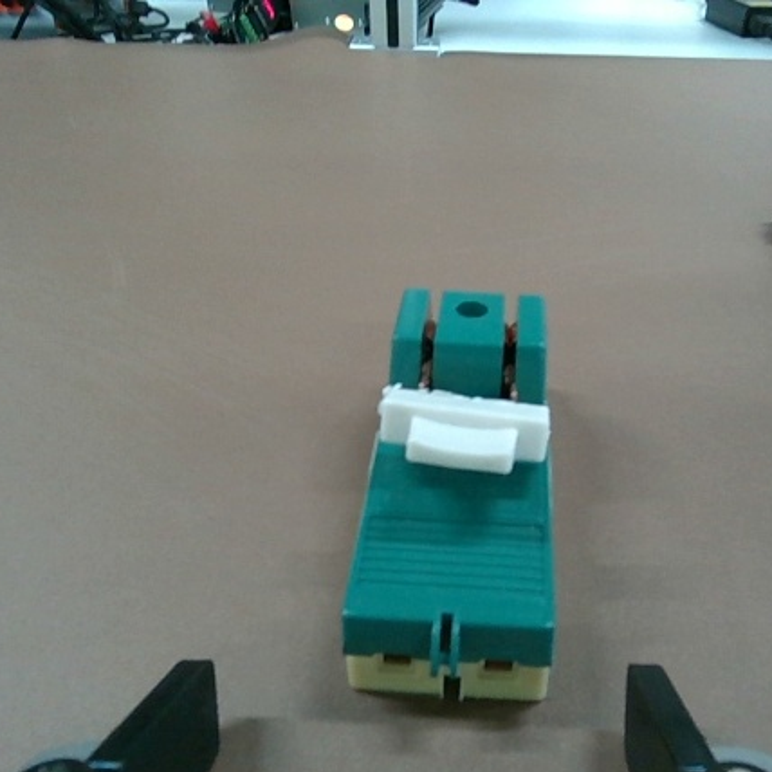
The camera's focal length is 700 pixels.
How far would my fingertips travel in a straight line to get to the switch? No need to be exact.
4 cm in a straight line.
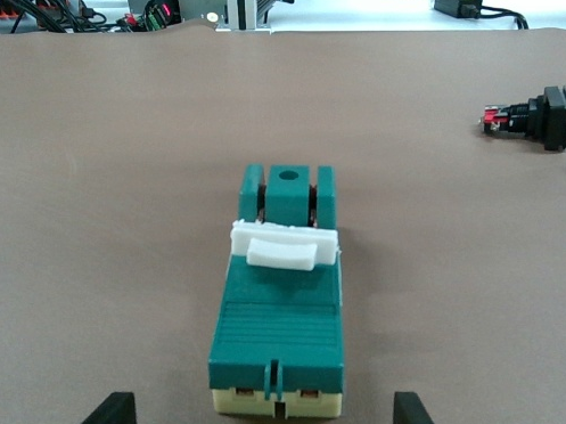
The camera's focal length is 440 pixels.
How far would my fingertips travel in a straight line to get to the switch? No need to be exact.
4 cm in a straight line.
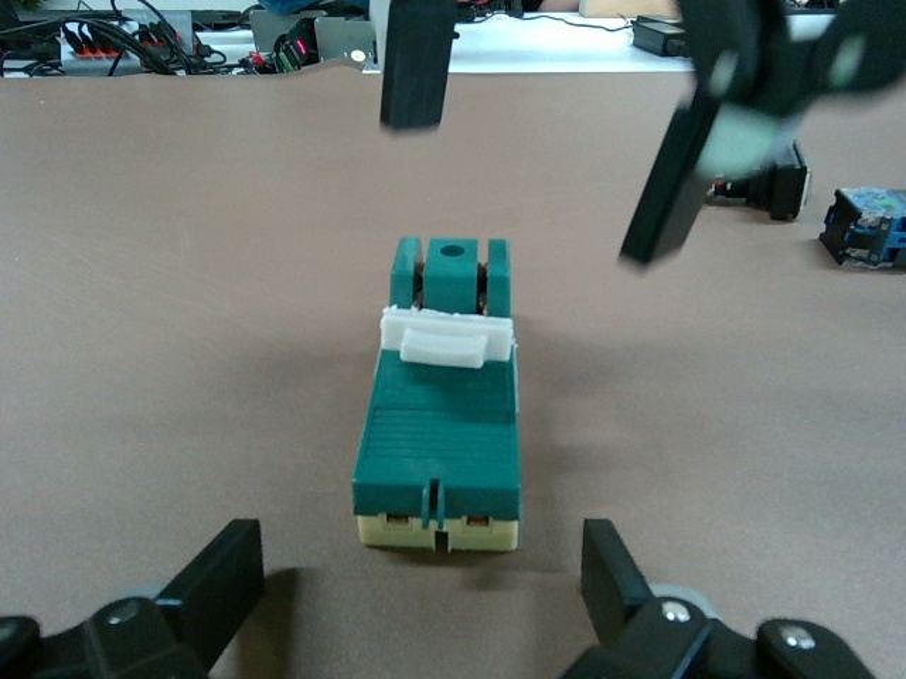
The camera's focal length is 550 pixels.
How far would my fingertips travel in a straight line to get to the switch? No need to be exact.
4 cm in a straight line.
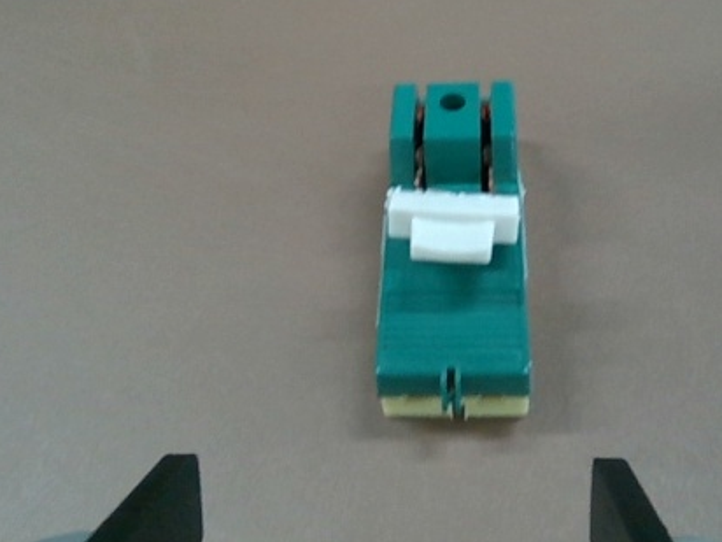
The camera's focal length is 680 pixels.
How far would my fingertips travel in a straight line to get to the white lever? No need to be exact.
7 cm in a straight line.
